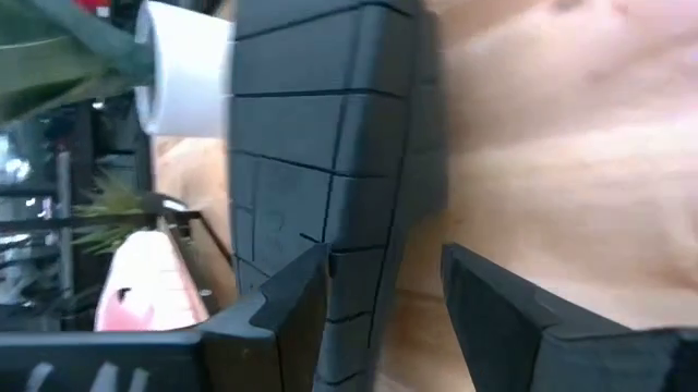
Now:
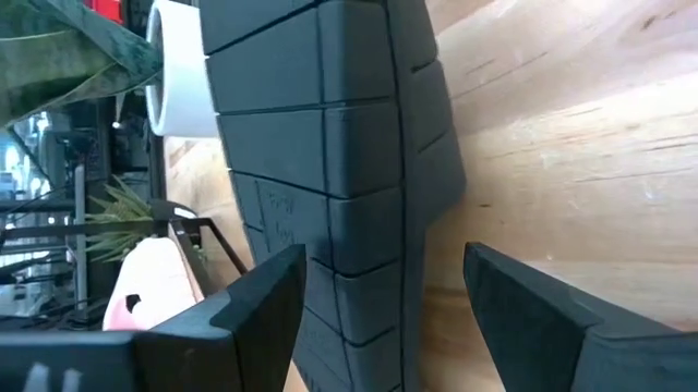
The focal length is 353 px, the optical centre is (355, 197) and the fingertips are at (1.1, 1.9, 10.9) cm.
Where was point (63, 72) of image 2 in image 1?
[58, 76]
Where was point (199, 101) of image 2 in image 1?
[193, 105]
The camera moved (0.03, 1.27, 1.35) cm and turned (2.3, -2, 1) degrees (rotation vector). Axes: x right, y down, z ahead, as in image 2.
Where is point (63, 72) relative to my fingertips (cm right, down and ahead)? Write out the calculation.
In image 1: (58, 76)
Lens distortion: small
Without the rotation = (58, 76) rotated by (-2.3, 2, -1) degrees = (80, 100)
Disparity in y = 100 − 72 = 28 px
Pixels from centre = 100 − 197 = -97 px
Depth = (focal length × move down − pixels from centre × move ahead) ÷ disparity = (353 × 1.27 − (-97) × 1.35) ÷ 28 = (448.31 − (-130.95)) ÷ 28 = 579.26 ÷ 28 = 20.7 cm
Right of the camera ≈ -17.4 cm
Down from the camera ≈ -7.4 cm
Offset = (right, down, depth) − fingertips = (-17.4, -7.4, 20.7) − (1.1, 1.9, 10.9) = (-18.5, -9.3, 9.8) cm
If I closed now, would that point be between the fingertips? no
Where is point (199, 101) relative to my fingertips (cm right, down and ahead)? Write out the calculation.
In image 1: (193, 105)
Lens distortion: small
Without the rotation = (193, 105) rotated by (-2.3, 2, -1) degrees = (208, 124)
Disparity in y = 124 − 101 = 23 px
Pixels from centre = 124 − 197 = -73 px
Depth = (focal length × move down − pixels from centre × move ahead) ÷ disparity = (353 × 1.27 − (-73) × 1.35) ÷ 23 = (448.31 − (-98.55)) ÷ 23 = 546.86 ÷ 23 = 23.8 cm
Right of the camera = (x − centre x) × depth ÷ focal length = (199 − 355) × 23.8 ÷ 353 = -10.5 cm
Down from the camera = (y − centre y) × depth ÷ focal length = (101 − 197) × 23.8 ÷ 353 = -6.5 cm
Offset = (right, down, depth) − fingertips = (-10.5, -6.5, 23.8) − (1.1, 1.9, 10.9) = (-11.6, -8.4, 12.9) cm
If I closed now, would that point be between the fingertips? no
